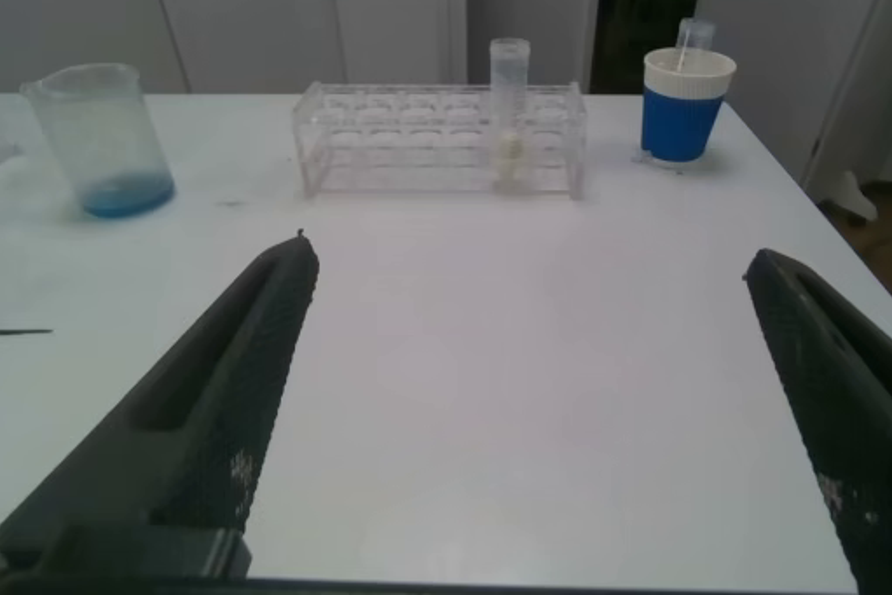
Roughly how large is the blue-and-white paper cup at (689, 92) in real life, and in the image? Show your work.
Physical size ≈ 9.7 cm
Edges: (686, 160), (691, 48)
Apparent size = √((691 − 686)² + (160 − 48)²) = 112 px
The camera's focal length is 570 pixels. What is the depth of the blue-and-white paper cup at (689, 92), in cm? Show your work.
Depth = focal length × physical size / apparent size = 570 × 9.7 / 112 = 49.4 cm
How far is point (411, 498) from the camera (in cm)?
26.9
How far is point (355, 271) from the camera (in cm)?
40.4
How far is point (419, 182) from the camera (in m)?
0.49
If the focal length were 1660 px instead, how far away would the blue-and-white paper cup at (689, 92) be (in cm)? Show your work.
Depth = focal length × physical size / apparent size = 1660 × 9.7 / 112 = 143.8 cm
